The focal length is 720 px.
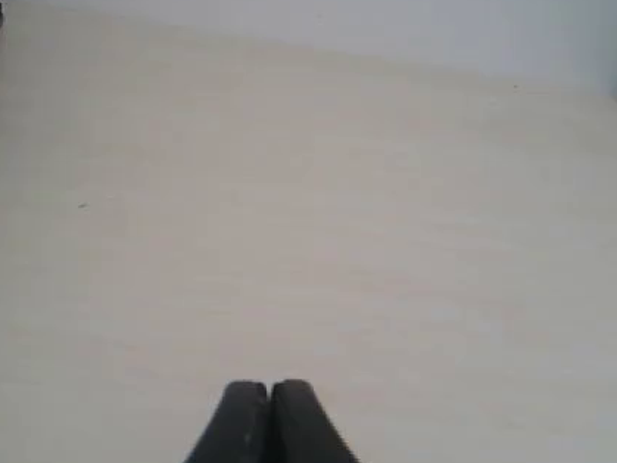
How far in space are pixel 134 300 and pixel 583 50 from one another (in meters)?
0.543

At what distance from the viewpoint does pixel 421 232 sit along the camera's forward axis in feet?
1.564

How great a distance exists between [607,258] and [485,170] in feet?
0.365

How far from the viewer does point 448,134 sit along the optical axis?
600 millimetres

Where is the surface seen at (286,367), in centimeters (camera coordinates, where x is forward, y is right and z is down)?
(35.1, -1.1, 6.6)

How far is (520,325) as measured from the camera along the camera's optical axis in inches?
16.61

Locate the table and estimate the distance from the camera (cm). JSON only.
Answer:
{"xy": [385, 230], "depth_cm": 46.7}

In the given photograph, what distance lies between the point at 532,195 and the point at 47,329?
36.5 centimetres

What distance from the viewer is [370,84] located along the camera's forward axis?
646mm

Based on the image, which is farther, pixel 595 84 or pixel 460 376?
pixel 595 84

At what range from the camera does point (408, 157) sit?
0.555 meters

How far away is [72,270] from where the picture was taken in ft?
1.224

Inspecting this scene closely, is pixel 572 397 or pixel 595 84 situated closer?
pixel 572 397

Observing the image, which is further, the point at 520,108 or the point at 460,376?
the point at 520,108

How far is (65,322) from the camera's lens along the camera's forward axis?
34.2cm

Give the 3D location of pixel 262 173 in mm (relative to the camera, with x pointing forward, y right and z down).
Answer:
(489, -31, -39)

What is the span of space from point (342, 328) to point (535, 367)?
0.105m

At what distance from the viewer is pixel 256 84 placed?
0.596 meters
